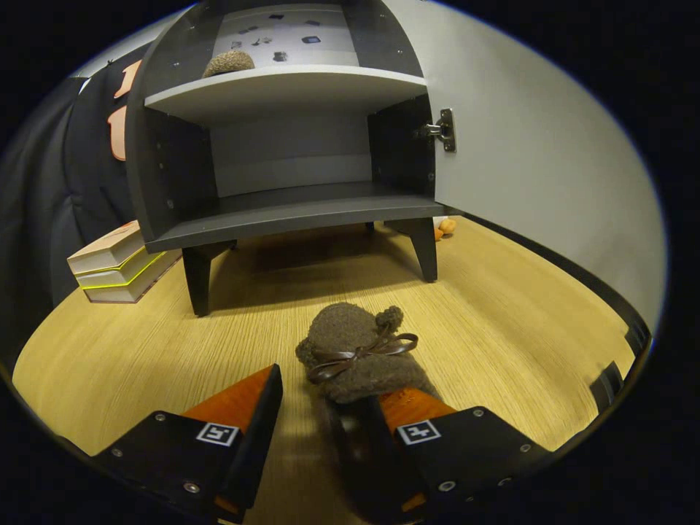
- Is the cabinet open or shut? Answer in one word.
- Open
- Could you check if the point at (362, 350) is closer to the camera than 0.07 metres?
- No
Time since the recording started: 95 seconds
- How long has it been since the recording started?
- It has been 95 seconds since the recording started.
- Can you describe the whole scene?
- A dark grey cabinet on short angled legs stands on a light wood-grained surface, with a stack of book-like items to its left. In front of it, a fuzzy brown item with a ribbon bow sits by the black and orange jaws of a gripper. Dark fabric hangs at the left, and a pale panel is on the right.
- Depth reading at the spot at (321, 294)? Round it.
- Approximately 0.29 metres
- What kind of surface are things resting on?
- They are resting on a light, wood-grained surface.
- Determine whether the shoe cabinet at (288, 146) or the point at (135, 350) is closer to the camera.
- The point at (135, 350)
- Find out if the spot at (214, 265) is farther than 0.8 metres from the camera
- No
